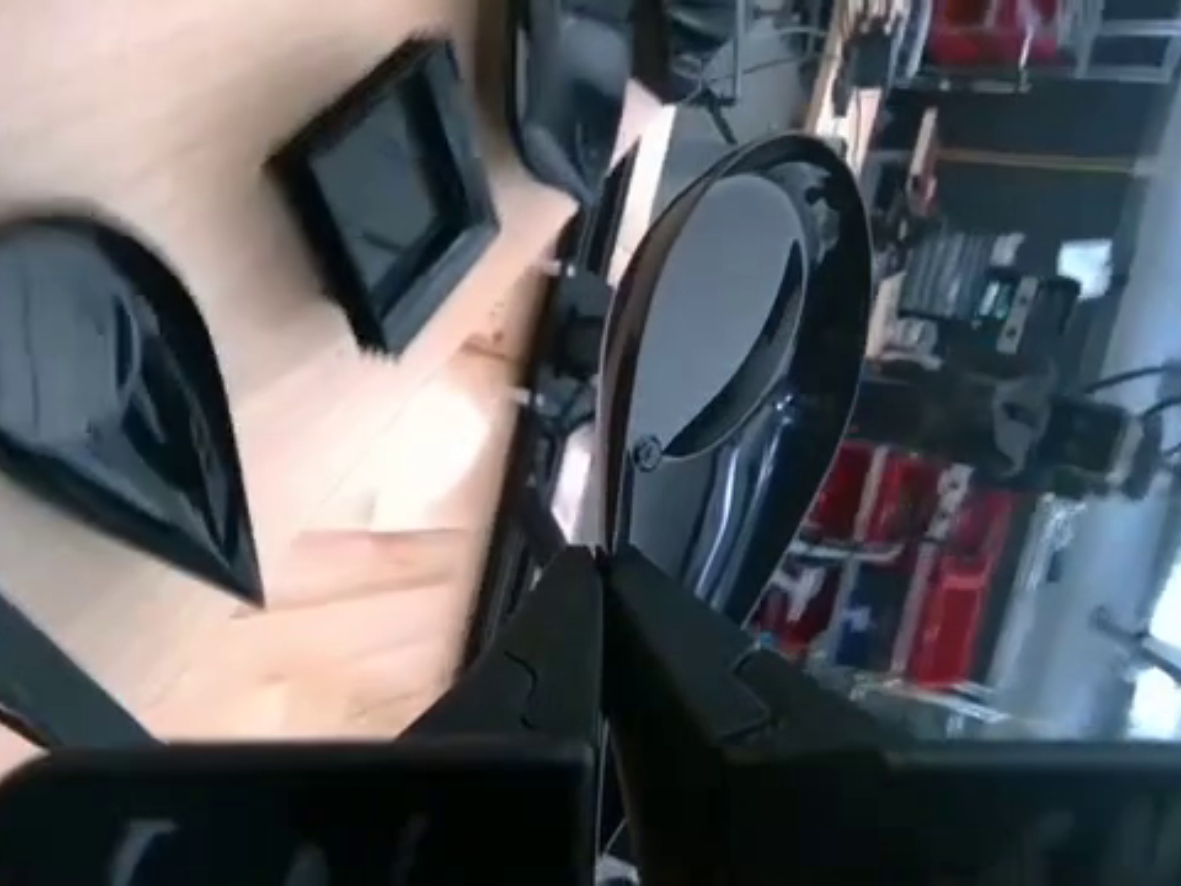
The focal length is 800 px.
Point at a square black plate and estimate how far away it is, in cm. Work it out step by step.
Location: (380, 173)
Edges: (351, 89), (449, 288)
Apparent span = sqrt((449 - 351)^2 + (288 - 89)^2) = 222 px
True span ≈ 5.9 cm
Distance from the camera = focal length * true span / apparent span = 800 * 5.9 / 222 = 21.3 cm
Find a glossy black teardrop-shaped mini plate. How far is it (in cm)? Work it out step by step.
Location: (77, 380)
Edges: (64, 507), (182, 285)
Apparent span = sqrt((182 - 64)^2 + (507 - 285)^2) = 251 px
True span ≈ 5.0 cm
Distance from the camera = focal length * true span / apparent span = 800 * 5.0 / 251 = 15.9 cm
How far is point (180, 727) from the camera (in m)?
0.419
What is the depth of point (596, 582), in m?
0.093
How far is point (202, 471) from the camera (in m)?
0.176
